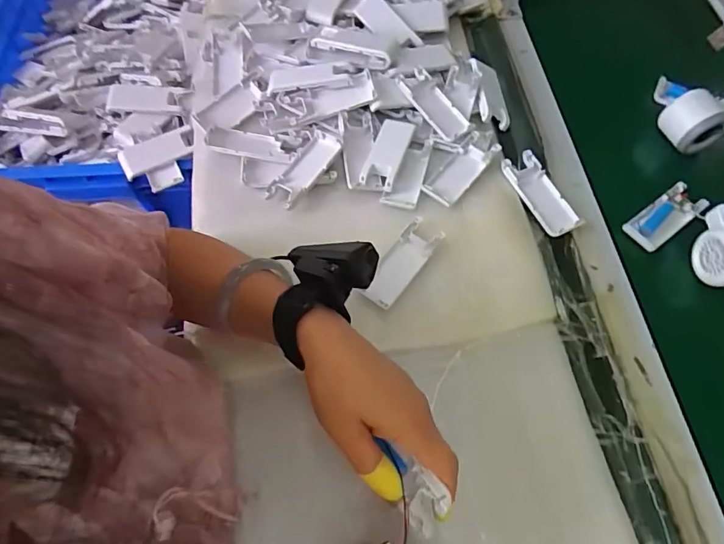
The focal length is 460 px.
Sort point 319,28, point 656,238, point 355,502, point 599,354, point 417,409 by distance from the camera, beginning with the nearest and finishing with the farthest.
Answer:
point 417,409 < point 355,502 < point 599,354 < point 656,238 < point 319,28

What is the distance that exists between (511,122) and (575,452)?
0.39 metres

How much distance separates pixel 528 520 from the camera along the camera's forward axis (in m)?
0.38

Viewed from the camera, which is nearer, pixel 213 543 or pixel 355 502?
pixel 213 543

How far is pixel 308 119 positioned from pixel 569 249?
0.32 metres

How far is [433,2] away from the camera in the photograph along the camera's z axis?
2.012 feet

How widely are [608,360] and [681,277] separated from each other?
0.17m

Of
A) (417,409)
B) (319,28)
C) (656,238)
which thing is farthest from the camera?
(319,28)

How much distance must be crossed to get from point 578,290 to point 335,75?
1.165 feet

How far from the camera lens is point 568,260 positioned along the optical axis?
486 millimetres

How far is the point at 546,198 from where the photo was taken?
0.51m

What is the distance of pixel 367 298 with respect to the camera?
435mm

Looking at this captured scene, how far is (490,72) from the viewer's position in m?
0.58

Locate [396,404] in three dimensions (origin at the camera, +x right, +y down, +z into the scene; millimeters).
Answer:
(22, 85, 299)

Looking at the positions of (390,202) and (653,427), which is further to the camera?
(390,202)

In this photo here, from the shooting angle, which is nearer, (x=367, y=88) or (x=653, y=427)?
(x=653, y=427)

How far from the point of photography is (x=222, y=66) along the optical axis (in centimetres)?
58.2

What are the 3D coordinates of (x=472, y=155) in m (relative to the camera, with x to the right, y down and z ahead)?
(0.125, -0.133, 0.526)

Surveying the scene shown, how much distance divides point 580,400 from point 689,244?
23.2 cm

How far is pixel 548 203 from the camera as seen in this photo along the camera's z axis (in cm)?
50.5

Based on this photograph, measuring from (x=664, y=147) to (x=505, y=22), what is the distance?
0.937 ft

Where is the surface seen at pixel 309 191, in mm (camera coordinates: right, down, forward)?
(-56, -87, 501)

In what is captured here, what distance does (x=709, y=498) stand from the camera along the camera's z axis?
38.1cm
